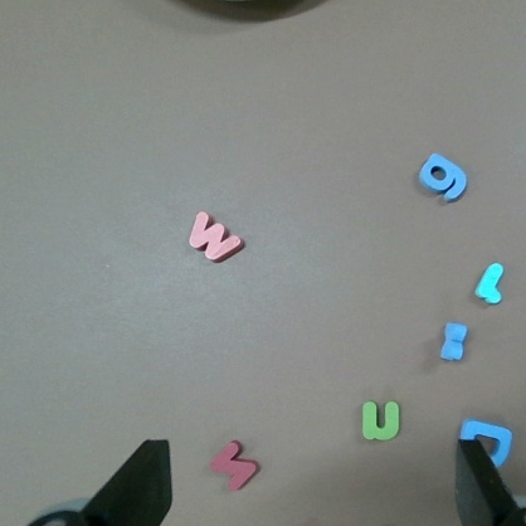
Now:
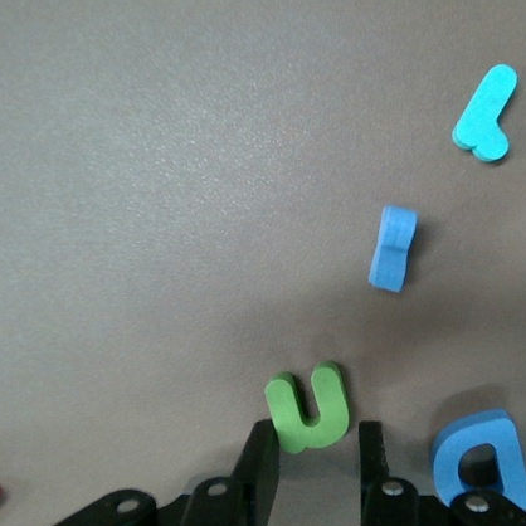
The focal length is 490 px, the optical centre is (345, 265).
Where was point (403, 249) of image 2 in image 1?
[460, 341]
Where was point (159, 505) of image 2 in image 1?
on the gripper
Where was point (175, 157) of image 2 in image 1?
[354, 300]
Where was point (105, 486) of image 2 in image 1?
[314, 462]
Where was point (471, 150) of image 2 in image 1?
[484, 298]
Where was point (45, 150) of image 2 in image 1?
[294, 297]
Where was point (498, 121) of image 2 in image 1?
[496, 286]
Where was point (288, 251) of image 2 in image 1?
[405, 343]
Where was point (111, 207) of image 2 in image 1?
[324, 322]
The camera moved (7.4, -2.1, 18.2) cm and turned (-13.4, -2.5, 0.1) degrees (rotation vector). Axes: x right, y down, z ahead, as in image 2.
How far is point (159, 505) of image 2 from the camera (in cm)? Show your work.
Match in image 1: it moves with the camera, so can't triangulate
Depth by eye ≈ 16.0 cm
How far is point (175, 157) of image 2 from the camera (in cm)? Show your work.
Match in image 1: (354, 300)
Lens distortion: small
Corrected for the turn = (354, 300) rotated by (13.4, 2.5, -0.1) degrees = (376, 185)
Shift in x = 376 - 175 = 201 px
Pixels from centre = 376 - 345 = 31 px
Depth = (focal length × move right - pixels from centre × move ahead) / shift = (490 × 7.4 - 31 × 18.2) / 201 = (3626 - 564.2) / 201 = 3061.8 / 201 = 15.2 cm
